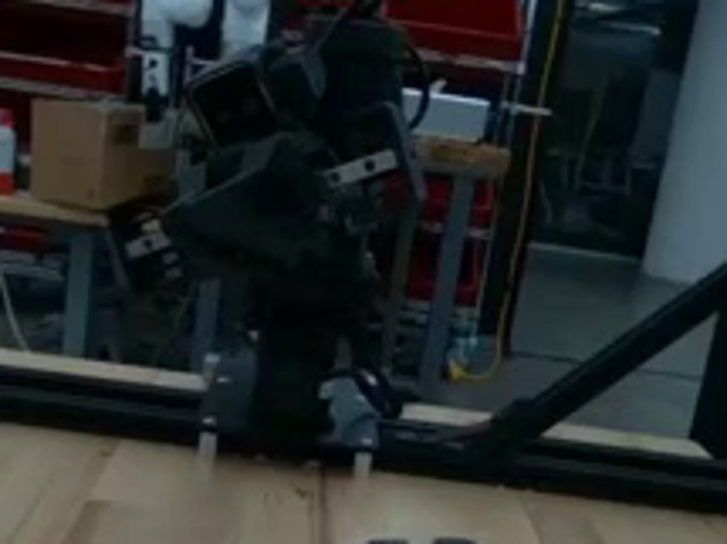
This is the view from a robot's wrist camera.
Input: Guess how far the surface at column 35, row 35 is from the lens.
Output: approx. 3770 millimetres
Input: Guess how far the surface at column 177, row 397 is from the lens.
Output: approx. 813 millimetres
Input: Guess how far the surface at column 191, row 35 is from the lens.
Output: approx. 2637 millimetres
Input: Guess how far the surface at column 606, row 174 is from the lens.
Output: approx. 4922 millimetres
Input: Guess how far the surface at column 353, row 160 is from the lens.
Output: approx. 593 millimetres
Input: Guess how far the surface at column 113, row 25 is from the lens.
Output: approx. 3799 millimetres
